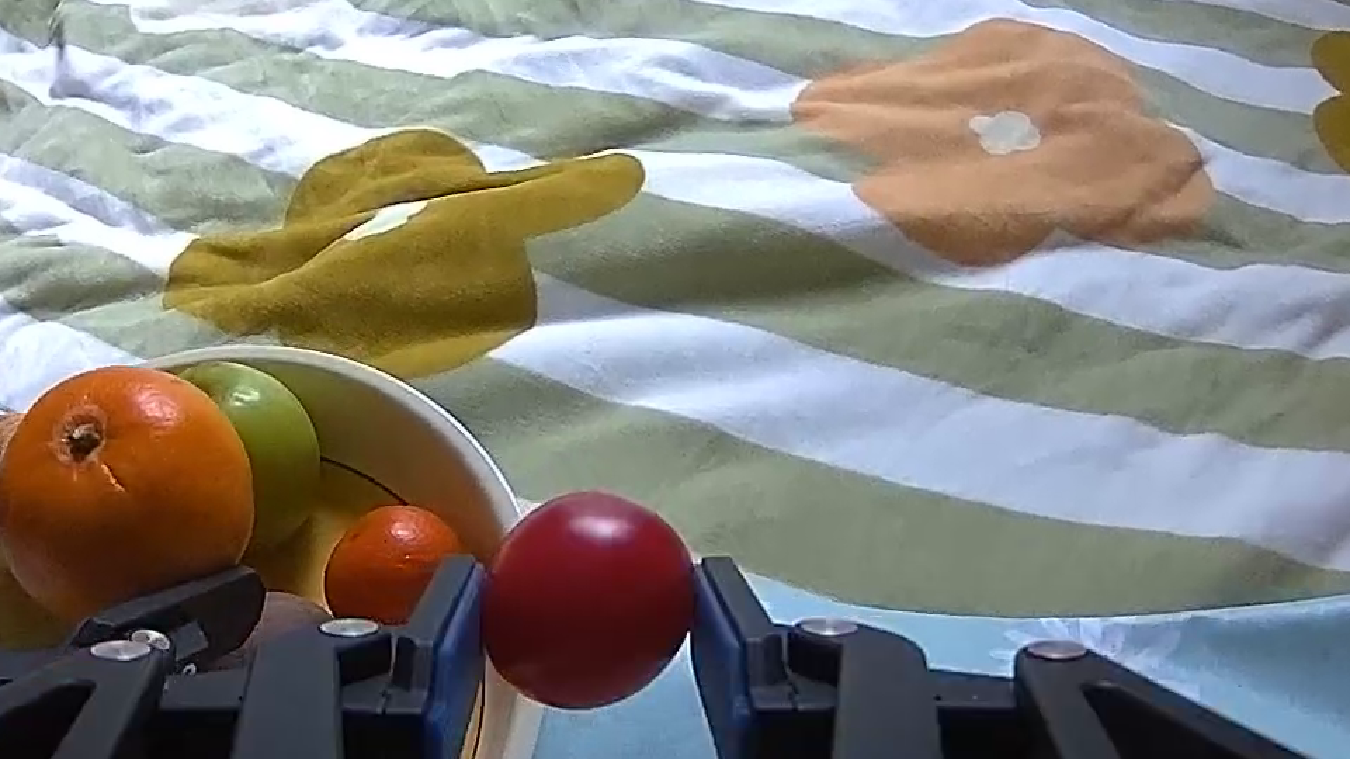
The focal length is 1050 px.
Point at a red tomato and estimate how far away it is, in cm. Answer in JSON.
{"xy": [586, 607], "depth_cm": 13.2}
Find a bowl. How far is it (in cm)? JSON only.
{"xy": [384, 442], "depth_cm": 28.6}
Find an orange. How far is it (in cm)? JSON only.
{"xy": [127, 487], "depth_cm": 18.7}
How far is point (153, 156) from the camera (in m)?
0.77
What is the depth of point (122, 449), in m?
0.19
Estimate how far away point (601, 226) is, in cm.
60.7
